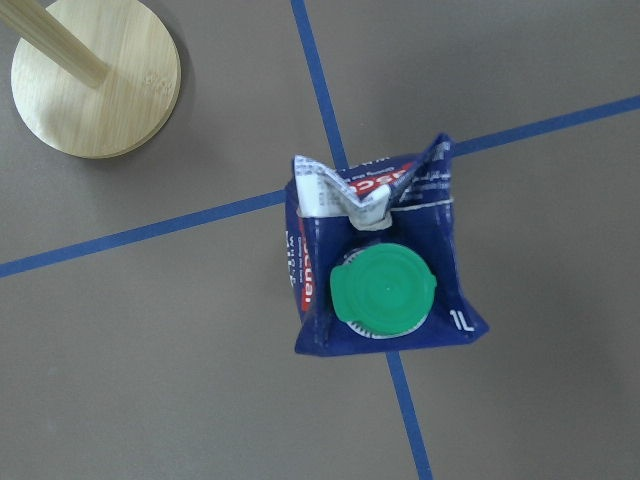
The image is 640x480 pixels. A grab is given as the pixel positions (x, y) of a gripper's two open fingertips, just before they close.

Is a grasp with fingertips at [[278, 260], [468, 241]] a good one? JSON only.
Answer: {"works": true}

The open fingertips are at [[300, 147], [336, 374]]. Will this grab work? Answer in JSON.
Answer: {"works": true}

